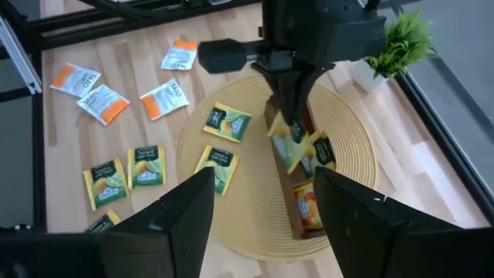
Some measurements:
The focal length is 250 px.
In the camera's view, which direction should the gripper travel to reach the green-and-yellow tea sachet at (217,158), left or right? left
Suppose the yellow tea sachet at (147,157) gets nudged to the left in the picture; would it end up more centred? no
